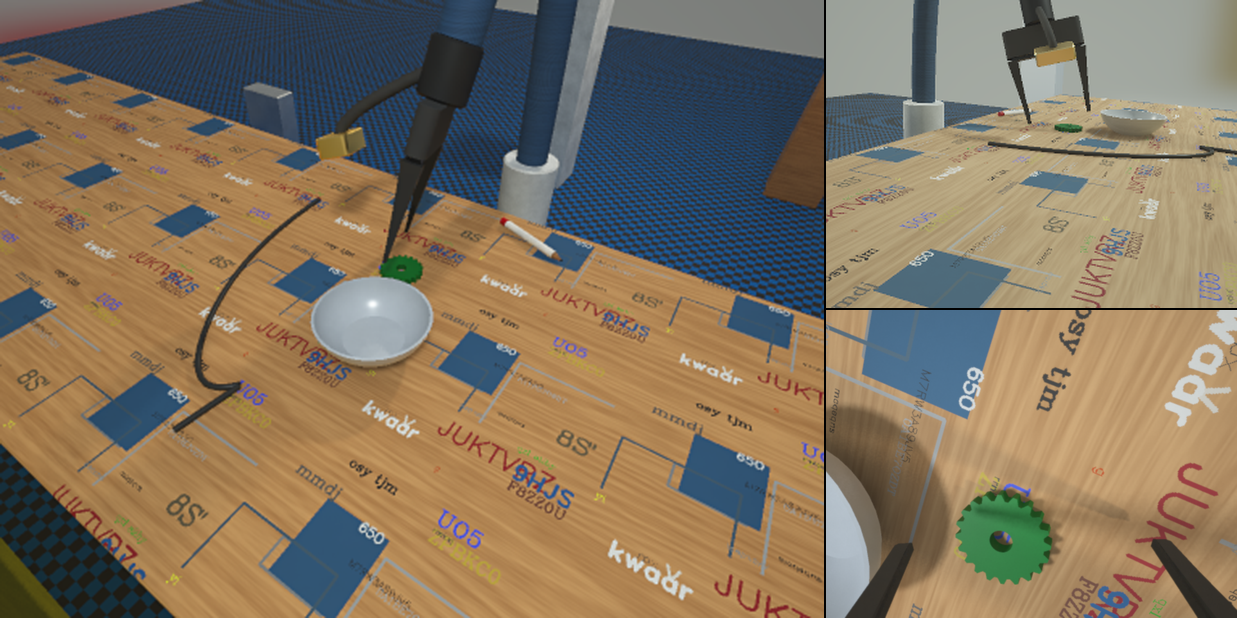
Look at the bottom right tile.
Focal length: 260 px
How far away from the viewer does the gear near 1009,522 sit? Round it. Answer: 14 cm
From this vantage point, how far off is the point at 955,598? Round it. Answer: 17 cm
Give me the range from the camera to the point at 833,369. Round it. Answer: 14 cm
